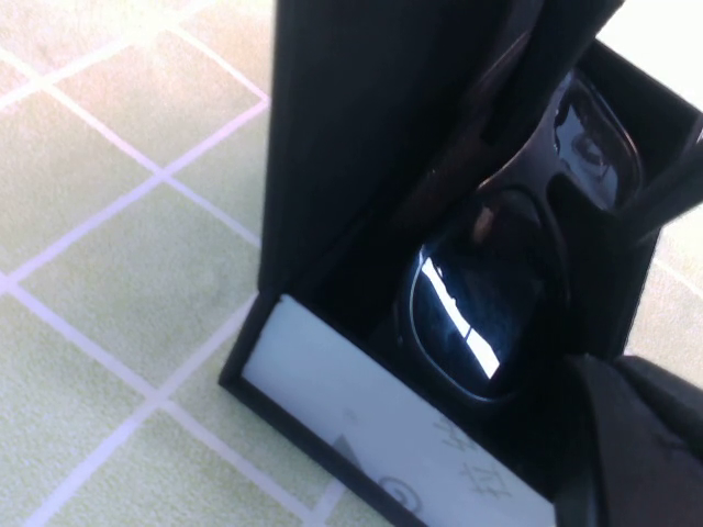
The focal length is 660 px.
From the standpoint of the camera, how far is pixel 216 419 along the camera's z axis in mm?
142

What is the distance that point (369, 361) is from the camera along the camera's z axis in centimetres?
12.1

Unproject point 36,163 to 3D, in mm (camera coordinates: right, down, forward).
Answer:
(-77, -27, 165)

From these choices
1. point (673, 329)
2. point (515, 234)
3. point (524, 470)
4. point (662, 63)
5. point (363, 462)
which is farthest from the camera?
point (662, 63)

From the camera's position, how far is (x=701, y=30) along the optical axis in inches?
15.83

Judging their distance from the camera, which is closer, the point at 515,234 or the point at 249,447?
the point at 249,447

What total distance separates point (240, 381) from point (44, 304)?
0.04 metres

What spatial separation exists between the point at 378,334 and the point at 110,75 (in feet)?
0.37

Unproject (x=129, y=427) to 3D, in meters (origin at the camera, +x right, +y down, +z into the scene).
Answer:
(-0.044, 0.031, 0.135)

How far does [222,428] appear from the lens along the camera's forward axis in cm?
14.2

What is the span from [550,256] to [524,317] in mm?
22

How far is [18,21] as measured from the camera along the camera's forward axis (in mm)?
191

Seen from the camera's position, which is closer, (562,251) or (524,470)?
(524,470)

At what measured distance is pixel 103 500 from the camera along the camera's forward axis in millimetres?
126

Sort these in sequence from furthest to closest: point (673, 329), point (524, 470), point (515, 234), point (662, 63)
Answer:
point (662, 63) → point (673, 329) → point (515, 234) → point (524, 470)

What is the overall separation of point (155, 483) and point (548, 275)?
3.94 inches

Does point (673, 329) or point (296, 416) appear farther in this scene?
point (673, 329)

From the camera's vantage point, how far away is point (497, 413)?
136 mm

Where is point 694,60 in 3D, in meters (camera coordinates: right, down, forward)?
(0.193, -0.118, 0.371)

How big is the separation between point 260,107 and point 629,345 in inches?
5.41

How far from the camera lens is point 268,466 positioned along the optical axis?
0.14 metres

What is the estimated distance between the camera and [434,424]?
0.12 m
